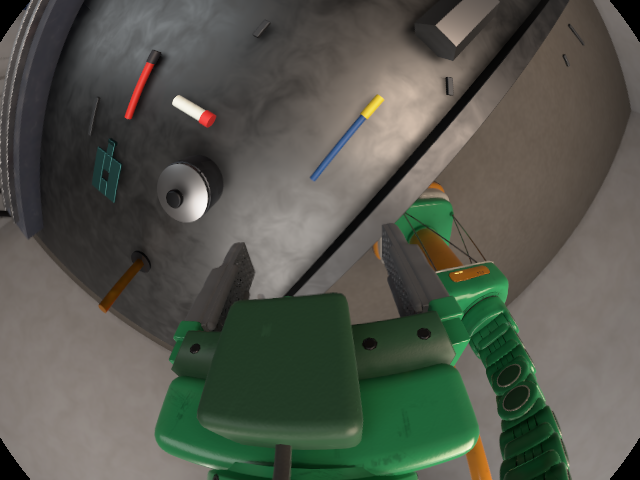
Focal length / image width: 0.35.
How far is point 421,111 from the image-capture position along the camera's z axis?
325mm

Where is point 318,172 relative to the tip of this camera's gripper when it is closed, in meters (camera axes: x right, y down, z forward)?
(0.001, -0.121, 0.215)

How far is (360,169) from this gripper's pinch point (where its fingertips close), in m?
0.27

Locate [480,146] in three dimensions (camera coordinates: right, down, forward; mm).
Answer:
(1032, -601, 1115)

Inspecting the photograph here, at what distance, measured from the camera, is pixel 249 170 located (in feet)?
1.25

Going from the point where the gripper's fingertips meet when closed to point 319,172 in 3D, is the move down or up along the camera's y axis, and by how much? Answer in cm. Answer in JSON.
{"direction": "up", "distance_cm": 12.2}

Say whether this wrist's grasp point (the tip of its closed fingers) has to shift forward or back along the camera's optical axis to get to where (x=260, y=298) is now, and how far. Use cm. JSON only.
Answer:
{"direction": "back", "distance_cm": 9.8}

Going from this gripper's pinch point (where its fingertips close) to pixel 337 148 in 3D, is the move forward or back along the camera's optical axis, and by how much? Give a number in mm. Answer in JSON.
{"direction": "forward", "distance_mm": 193}

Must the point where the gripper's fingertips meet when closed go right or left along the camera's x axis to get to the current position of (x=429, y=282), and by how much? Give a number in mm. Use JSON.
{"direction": "right", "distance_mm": 54}

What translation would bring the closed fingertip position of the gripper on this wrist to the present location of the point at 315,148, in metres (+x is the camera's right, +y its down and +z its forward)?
(-0.004, -0.162, 0.205)

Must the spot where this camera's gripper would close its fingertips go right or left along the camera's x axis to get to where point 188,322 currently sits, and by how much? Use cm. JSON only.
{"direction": "left", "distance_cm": 5.8}

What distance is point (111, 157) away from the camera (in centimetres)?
32.9

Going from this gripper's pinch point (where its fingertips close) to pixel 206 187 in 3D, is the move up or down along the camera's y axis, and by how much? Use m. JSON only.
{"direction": "up", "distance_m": 0.091}

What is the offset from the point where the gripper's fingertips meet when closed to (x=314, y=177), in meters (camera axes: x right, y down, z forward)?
(-0.005, -0.114, 0.219)

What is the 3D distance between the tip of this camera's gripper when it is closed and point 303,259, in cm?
32.4

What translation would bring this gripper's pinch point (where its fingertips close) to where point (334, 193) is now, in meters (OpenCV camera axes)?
(0.030, -0.091, 0.247)

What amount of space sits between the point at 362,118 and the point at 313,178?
0.432 ft

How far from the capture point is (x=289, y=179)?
1.281 ft
